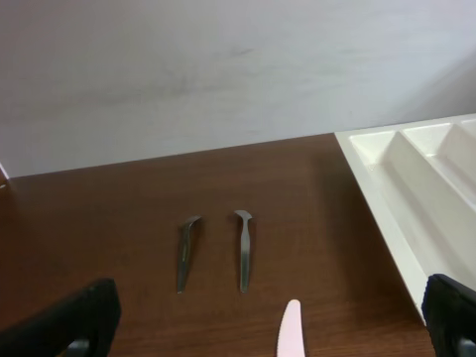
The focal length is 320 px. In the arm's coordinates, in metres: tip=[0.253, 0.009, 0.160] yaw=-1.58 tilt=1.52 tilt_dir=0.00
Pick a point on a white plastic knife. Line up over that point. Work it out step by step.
White plastic knife: pixel (291, 335)
Where the gripper would land: below the picture
Error right in the picture ≈ -0.007 m
Error up in the picture ≈ 0.103 m
Picture right, in the arm's axes = (cos(yaw), sin(yaw)) = (cos(-1.58), sin(-1.58)) = (-0.009, -1.000)
Picture up, in the arm's axes = (-sin(yaw), cos(yaw)) = (1.000, -0.009)
Move = error right * picture right + error up * picture up = -0.007 * (-0.009, -1.000) + 0.103 * (1.000, -0.009) = (0.103, 0.006) m
New position = tip + move = (0.253, 0.009) + (0.103, 0.006) = (0.356, 0.015) m
Distance to move = sqrt(0.103^2 + 0.006^2) = 0.103 m
Lined up already (within 0.02 m)? 0.103 >= 0.02, so no
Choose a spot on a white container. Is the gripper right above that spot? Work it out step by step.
White container: pixel (474, 179)
Where the gripper would land: below the picture
Error right in the picture ≈ 0.238 m
Error up in the picture ≈ 0.292 m
Picture right, in the arm's axes = (cos(yaw), sin(yaw)) = (cos(-1.58), sin(-1.58)) = (-0.009, -1.000)
Picture up, in the arm's axes = (-sin(yaw), cos(yaw)) = (1.000, -0.009)
Move = error right * picture right + error up * picture up = 0.238 * (-0.009, -1.000) + 0.292 * (1.000, -0.009) = (0.290, -0.241) m
New position = tip + move = (0.253, 0.009) + (0.290, -0.241) = (0.543, -0.232) m
Distance to move = sqrt(0.290^2 + (-0.241)^2) = 0.377 m
Lined up (within 0.02 m)? 0.377 >= 0.02, so no
